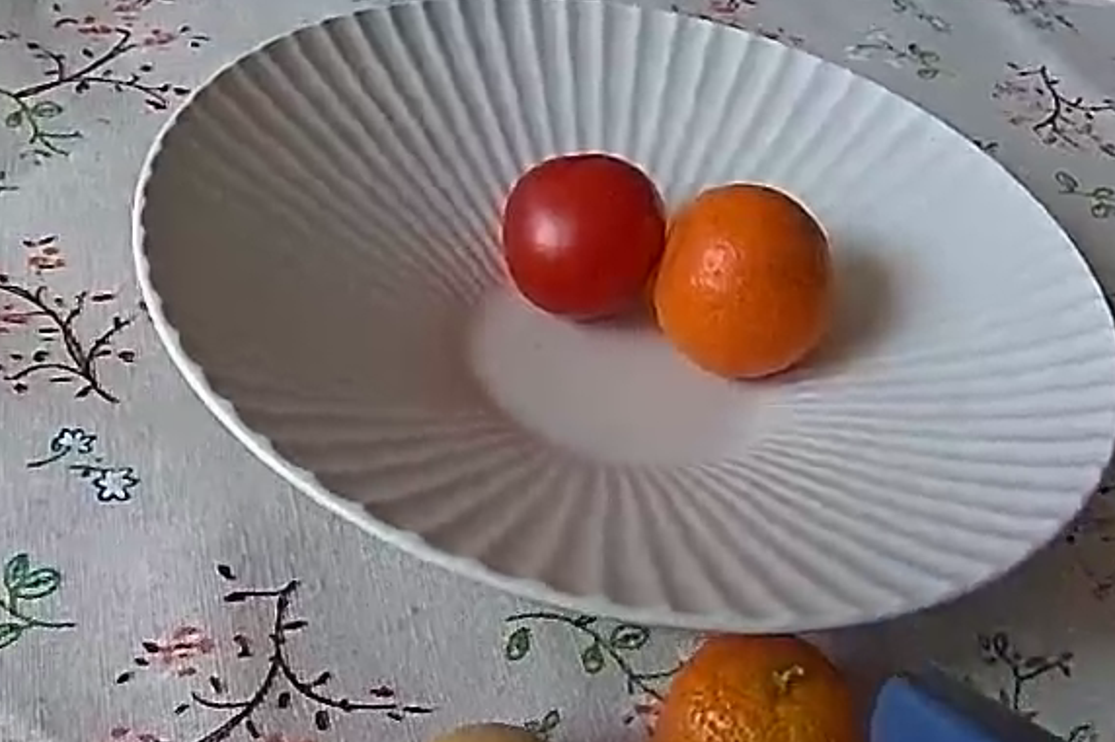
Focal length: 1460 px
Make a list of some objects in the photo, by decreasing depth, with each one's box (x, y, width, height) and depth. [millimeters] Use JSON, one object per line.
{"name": "red tomato", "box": [503, 154, 162, 165], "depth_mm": 317}
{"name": "orange fruit", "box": [653, 185, 179, 195], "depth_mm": 300}

